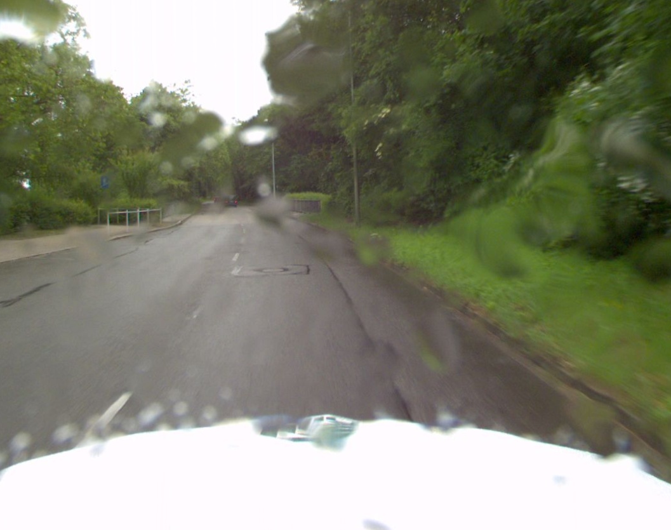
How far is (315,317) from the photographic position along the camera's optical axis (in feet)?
26.3

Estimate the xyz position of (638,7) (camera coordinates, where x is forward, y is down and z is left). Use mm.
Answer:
(6305, -2648, -3141)

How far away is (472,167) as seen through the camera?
1641cm

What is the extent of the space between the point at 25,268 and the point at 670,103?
45.9ft

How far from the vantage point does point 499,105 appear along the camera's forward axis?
1626 cm

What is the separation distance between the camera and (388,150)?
833 inches

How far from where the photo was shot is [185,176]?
64.5m

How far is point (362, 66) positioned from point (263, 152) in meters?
43.2

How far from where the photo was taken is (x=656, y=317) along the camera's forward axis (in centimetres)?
582

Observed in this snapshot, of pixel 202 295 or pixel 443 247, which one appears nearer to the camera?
pixel 202 295

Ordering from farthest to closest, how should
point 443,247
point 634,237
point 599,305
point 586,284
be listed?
1. point 443,247
2. point 634,237
3. point 586,284
4. point 599,305

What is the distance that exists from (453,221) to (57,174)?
2528 centimetres

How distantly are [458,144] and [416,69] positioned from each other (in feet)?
17.0

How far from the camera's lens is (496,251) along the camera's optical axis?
11.5 m

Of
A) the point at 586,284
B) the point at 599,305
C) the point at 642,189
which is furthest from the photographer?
the point at 642,189

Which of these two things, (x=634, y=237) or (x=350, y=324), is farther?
(x=634, y=237)

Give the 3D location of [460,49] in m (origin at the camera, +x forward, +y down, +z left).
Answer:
(16.42, -5.83, -3.39)

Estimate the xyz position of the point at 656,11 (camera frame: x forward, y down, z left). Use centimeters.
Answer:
(591, -245, -311)

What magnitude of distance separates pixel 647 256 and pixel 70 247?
740 inches

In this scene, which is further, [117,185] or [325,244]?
[117,185]

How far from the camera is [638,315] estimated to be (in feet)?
19.2

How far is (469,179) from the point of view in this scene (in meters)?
16.5

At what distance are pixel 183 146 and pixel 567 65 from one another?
55591mm
